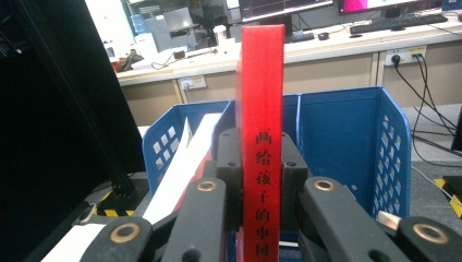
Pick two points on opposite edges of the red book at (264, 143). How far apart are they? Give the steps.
True span ≈ 1.2 cm
Edge pixels: (242, 143), (280, 143)
Apparent span = 280 - 242 = 38 px
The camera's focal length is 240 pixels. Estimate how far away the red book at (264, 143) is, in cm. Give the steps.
Depth = focal length * true span / apparent span = 240 * 1.2 / 38 = 7.6 cm
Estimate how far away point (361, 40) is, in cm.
123.4
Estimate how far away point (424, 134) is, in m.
1.59
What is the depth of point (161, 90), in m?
1.64
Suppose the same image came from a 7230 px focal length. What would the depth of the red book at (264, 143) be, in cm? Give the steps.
Depth = focal length * true span / apparent span = 7230 * 1.2 / 38 = 228.3 cm
